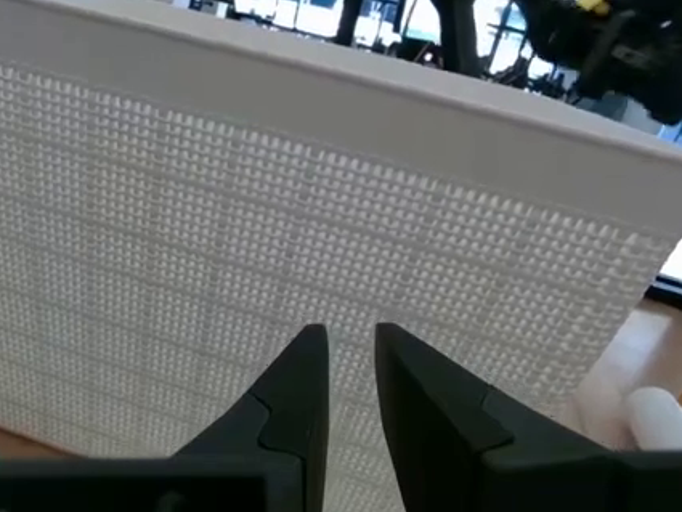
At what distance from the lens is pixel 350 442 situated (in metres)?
0.221

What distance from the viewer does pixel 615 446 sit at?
1.287ft

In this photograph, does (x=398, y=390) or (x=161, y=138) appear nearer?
(x=398, y=390)

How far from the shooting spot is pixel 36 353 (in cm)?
22.7

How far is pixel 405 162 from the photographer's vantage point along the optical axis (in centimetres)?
16.4

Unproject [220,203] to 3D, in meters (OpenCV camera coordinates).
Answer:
(-0.042, -0.018, 0.178)

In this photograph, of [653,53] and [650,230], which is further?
[653,53]

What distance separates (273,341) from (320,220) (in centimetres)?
5.6

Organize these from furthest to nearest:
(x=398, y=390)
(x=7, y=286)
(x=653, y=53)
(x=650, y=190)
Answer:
(x=653, y=53), (x=7, y=286), (x=650, y=190), (x=398, y=390)

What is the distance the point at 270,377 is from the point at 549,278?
0.126m

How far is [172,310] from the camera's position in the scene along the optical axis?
203 millimetres

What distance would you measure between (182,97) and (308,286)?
3.08 inches

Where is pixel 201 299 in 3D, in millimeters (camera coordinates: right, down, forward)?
(-54, 17, 198)

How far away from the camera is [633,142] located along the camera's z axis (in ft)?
0.503

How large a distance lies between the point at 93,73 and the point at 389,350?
0.137 metres

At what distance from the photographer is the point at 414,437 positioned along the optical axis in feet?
0.269

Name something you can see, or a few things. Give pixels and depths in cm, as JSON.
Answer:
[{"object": "tub wall", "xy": [260, 211], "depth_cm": 17.8}]

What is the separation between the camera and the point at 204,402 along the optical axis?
0.222m
